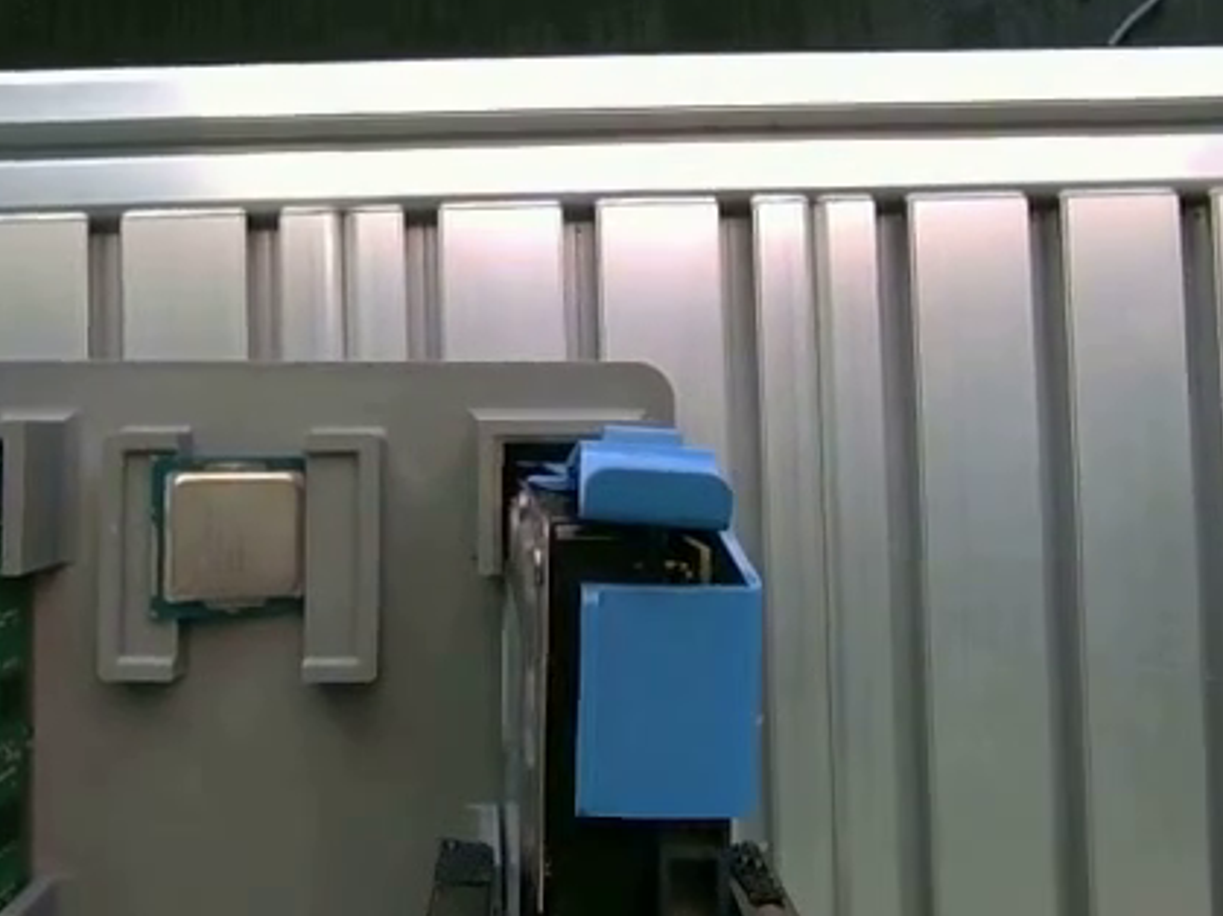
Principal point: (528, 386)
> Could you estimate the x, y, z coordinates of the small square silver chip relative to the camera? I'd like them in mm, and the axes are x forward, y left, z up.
[266, 69, -35]
